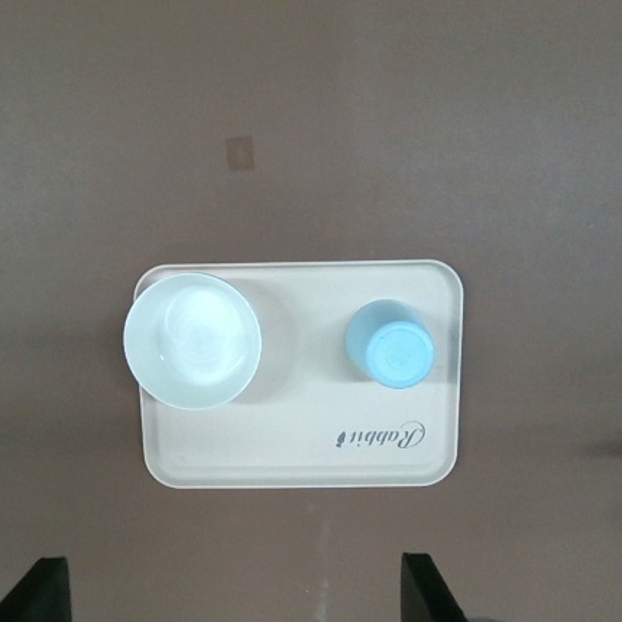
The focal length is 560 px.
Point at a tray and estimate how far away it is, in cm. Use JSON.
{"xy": [313, 425], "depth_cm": 55.0}
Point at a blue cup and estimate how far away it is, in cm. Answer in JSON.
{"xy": [389, 343], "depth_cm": 44.8}
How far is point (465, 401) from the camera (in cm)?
54.2
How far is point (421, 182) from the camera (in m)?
0.505
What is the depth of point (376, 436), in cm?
55.0
